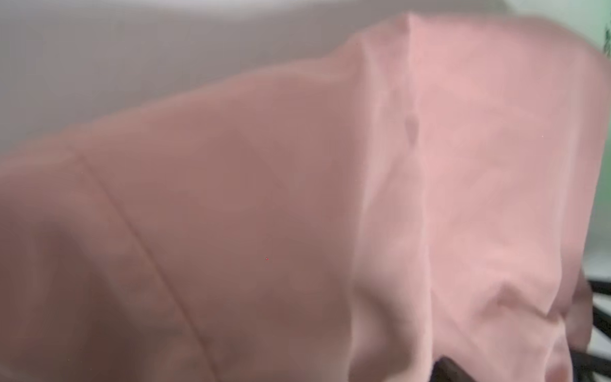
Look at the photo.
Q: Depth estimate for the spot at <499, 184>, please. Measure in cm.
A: 15.7
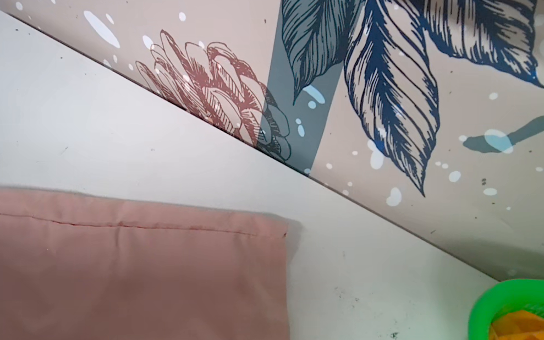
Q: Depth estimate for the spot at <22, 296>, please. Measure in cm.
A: 36.9
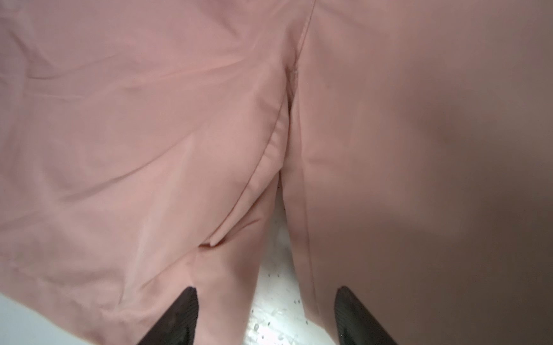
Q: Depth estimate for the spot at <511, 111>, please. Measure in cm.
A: 14.1
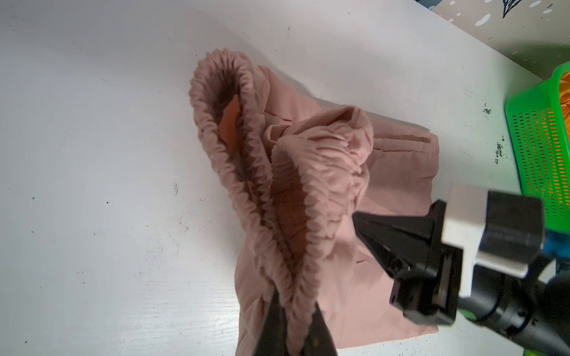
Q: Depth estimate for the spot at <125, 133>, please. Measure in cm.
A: 25.0
